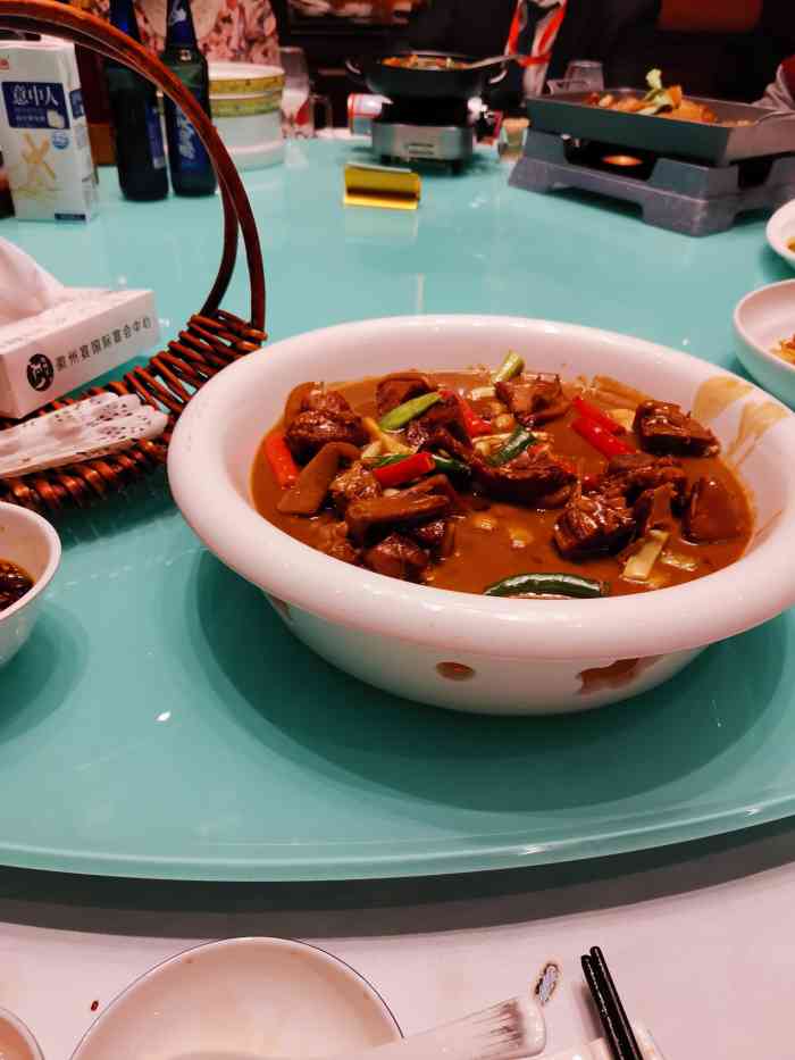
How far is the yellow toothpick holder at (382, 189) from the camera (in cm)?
119.8
